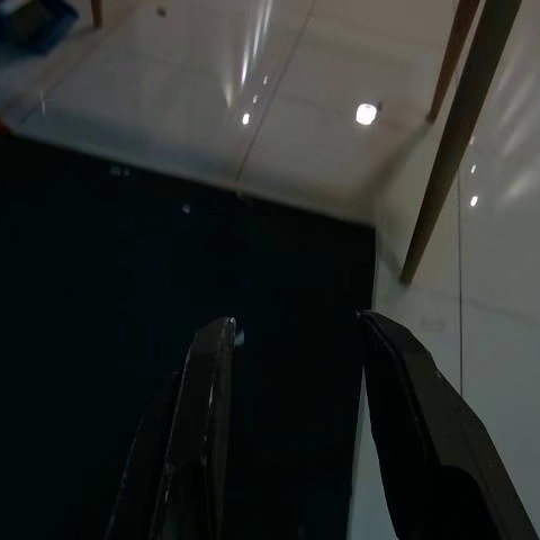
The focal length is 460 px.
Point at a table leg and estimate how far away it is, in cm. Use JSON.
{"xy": [459, 125], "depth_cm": 77.0}
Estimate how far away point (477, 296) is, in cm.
103.2
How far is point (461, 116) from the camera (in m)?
0.760
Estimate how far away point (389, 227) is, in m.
1.101
